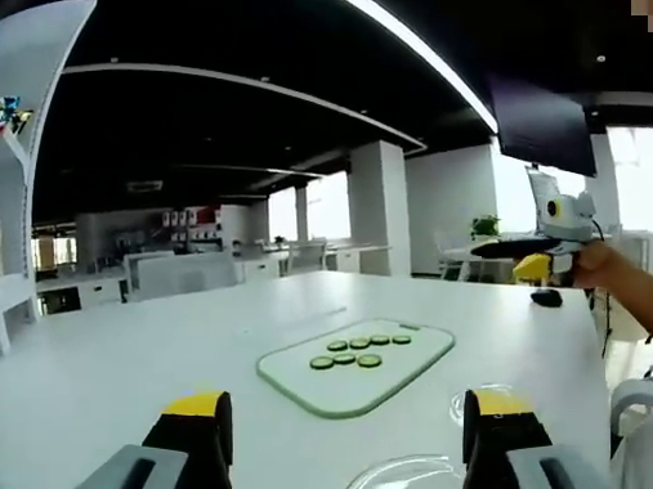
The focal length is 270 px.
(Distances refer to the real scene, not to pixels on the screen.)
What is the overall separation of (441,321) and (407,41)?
2314 millimetres

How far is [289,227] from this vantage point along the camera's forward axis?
6.136 m

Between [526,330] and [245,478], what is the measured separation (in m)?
0.481

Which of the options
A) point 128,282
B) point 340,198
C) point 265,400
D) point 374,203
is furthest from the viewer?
point 340,198

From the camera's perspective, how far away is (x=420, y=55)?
76.37 inches

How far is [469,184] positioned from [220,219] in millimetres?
5259

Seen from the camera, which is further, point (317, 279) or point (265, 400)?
point (317, 279)

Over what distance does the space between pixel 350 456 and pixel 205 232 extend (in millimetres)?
6129

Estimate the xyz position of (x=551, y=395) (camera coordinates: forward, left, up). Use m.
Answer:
(0.183, -0.244, -0.162)

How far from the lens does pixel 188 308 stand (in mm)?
736

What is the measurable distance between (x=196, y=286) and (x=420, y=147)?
5002 millimetres

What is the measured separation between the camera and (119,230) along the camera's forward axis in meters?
4.554

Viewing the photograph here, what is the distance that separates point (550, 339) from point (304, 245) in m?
2.726

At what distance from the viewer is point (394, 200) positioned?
4.659 m

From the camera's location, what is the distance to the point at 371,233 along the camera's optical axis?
4739mm

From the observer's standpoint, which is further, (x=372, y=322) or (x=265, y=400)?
(x=372, y=322)

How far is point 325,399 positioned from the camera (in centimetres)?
26.2

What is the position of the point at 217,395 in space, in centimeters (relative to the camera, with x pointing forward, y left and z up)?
(9.2, 4.6, -6.1)

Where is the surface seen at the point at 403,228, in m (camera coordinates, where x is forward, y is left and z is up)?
(4.747, -1.382, 0.298)

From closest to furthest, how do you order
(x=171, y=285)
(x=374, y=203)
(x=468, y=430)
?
(x=468, y=430)
(x=171, y=285)
(x=374, y=203)

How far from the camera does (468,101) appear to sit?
266.2 centimetres

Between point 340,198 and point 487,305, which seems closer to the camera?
point 487,305

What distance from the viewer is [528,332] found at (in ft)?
1.182
